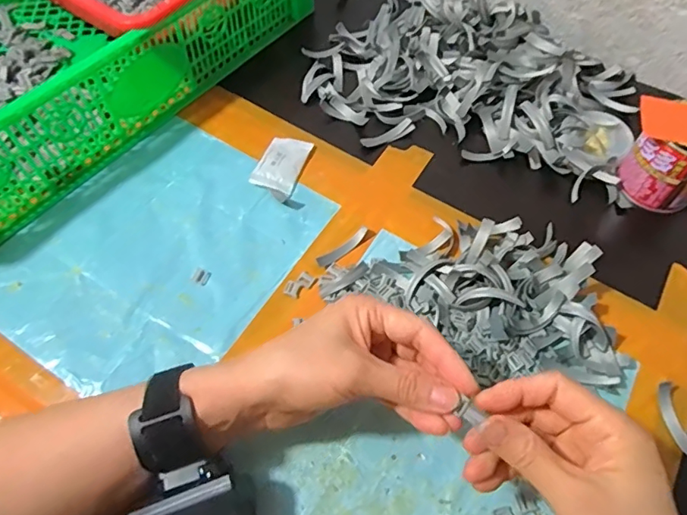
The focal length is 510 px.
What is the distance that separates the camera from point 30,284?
412mm

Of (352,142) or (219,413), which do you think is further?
(352,142)

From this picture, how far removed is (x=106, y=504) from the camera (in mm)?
301

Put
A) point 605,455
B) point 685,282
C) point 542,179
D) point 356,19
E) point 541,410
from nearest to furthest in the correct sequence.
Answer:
point 605,455
point 541,410
point 685,282
point 542,179
point 356,19

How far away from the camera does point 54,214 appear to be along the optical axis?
44.8 cm

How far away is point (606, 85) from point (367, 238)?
320mm

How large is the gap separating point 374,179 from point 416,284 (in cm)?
12.4

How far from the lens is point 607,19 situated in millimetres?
519

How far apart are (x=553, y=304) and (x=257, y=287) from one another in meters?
0.23

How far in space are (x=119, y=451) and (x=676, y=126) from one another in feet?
1.53

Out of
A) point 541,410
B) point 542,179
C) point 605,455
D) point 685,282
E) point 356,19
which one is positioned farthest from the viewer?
point 356,19

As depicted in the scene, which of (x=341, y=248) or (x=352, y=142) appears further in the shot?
(x=352, y=142)

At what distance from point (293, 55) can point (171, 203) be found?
0.22 meters

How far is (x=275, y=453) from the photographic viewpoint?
344 millimetres

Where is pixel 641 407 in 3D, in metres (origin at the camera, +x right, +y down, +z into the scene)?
(0.211, 0.107, 0.363)

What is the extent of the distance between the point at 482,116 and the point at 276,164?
0.21m

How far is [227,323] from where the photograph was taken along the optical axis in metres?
0.39

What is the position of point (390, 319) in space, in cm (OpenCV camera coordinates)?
(2.8, 3.7, 30.3)

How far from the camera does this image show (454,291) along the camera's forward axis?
15.75 inches

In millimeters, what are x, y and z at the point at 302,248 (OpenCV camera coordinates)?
(-35, -7, 432)

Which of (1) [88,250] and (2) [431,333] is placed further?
(1) [88,250]

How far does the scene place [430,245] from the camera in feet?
1.41

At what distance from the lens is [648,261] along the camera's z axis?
47.7 centimetres
